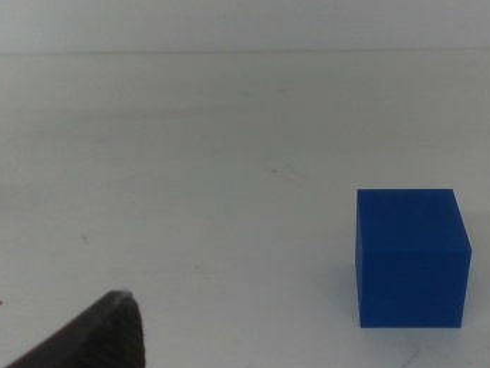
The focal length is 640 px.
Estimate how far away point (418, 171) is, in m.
0.449
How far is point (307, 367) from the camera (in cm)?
30.2
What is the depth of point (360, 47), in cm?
63.9
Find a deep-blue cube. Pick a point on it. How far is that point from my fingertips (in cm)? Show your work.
Where the fingertips would meet: pixel (335, 340), depth ≈ 11.9 cm
Deep-blue cube: pixel (414, 250), depth ≈ 29.4 cm
Forward = object depth - fingertip depth = 29.4 - 11.9 = 17.5 cm
Right of the fingertips ≈ 4.7 cm
Down from the fingertips ≈ 0.6 cm
Distance = sqrt(forward^2 + right^2 + down^2) = sqrt(17.5^2 + 4.7^2 + 0.6^2) = 18.1 cm
